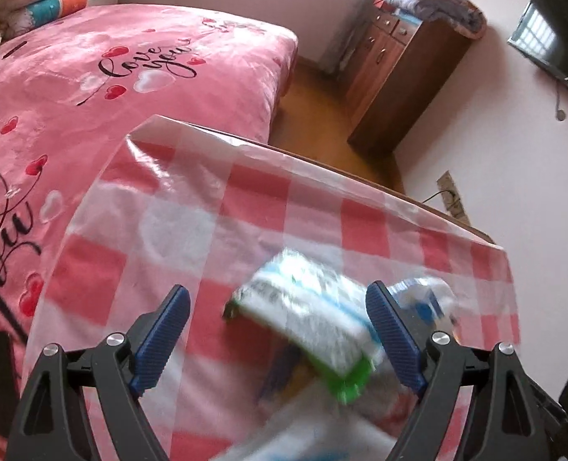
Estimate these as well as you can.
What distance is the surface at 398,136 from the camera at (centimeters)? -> It's 139 cm away.
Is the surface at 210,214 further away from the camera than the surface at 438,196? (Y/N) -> N.
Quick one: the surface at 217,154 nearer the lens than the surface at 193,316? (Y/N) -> N.
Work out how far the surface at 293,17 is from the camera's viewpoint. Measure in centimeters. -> Looks like 162 cm.
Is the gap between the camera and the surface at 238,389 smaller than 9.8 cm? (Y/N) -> N.
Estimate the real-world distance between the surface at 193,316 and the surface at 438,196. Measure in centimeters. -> Approximately 117 cm.
